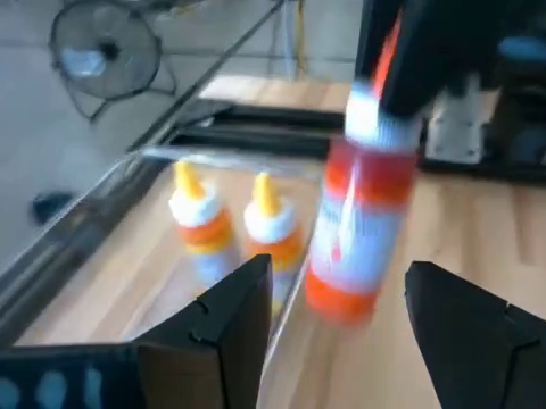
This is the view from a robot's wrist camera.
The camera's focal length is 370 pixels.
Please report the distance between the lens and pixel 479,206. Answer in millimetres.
About 299mm

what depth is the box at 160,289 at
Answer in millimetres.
About 286mm

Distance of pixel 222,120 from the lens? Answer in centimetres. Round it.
About 45cm

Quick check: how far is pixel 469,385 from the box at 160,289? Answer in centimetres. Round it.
About 25cm

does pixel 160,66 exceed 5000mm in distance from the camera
Nope

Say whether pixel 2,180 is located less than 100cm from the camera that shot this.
Nope

